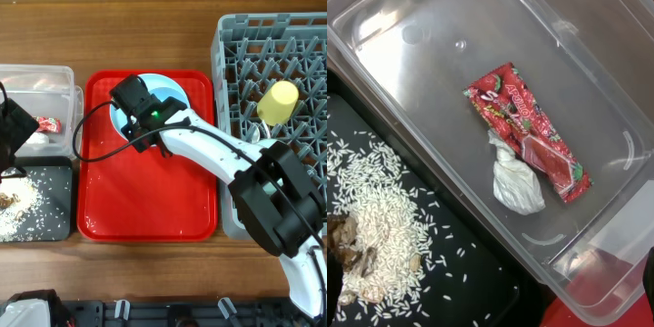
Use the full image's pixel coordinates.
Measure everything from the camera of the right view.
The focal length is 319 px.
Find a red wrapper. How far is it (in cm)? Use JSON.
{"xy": [527, 132], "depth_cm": 27.7}
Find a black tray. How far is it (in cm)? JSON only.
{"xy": [474, 269], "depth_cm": 27.5}
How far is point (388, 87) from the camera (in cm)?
28.2
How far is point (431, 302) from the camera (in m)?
0.265
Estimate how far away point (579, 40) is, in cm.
31.3
